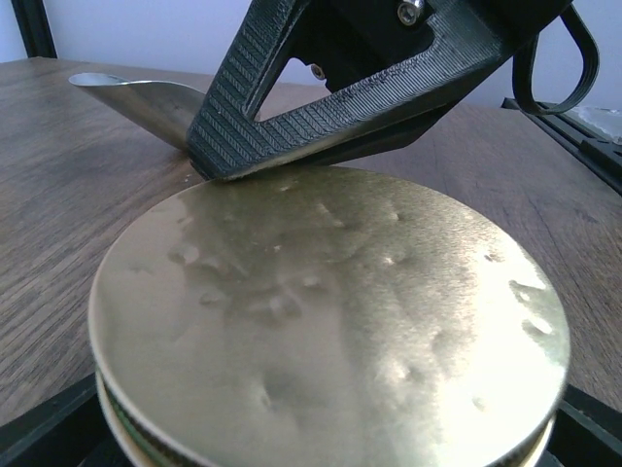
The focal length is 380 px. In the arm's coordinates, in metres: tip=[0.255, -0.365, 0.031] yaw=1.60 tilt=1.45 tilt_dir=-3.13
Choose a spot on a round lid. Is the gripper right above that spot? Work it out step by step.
Round lid: pixel (325, 316)
Going straight down, the gripper lands at: (317, 375)
Gap right in the image ≈ -0.002 m
Gap up in the image ≈ -0.014 m (as if seen from straight overhead; perspective puts the point's pixel above the landing spot)
Image right, in the arm's axes = (cos(yaw), sin(yaw)) = (cos(1.60), sin(1.60)) = (-0.029, 1.000)
Image up, in the arm's axes = (-sin(yaw), cos(yaw)) = (-1.000, -0.029)
Move = gap right × image right + gap up × image up = -0.002 × (-0.029, 1.000) + (-0.014) × (-1.000, -0.029) = (0.014, -0.002) m
Goal = tip + move = (0.255, -0.365) + (0.014, -0.002) = (0.269, -0.367) m
Distance to move = √(0.014² + (-0.002)²) = 0.014 m
Lined up (within 0.02 m)? 0.014 < 0.02, so yes
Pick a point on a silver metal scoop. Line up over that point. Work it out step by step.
Silver metal scoop: pixel (165, 107)
Going straight down, the gripper lands at: (317, 375)
Gap right in the image ≈ -0.101 m
Gap up in the image ≈ 0.197 m
Image right, in the arm's axes = (cos(yaw), sin(yaw)) = (cos(1.60), sin(1.60)) = (-0.029, 1.000)
Image up, in the arm's axes = (-sin(yaw), cos(yaw)) = (-1.000, -0.029)
Move = gap right × image right + gap up × image up = -0.101 × (-0.029, 1.000) + 0.197 × (-1.000, -0.029) = (-0.194, -0.107) m
Goal = tip + move = (0.255, -0.365) + (-0.194, -0.107) = (0.061, -0.472) m
Distance to move = √((-0.194)² + (-0.107)²) = 0.222 m
Lined up to begin with (within 0.02 m)? 0.222 ≥ 0.02, so no
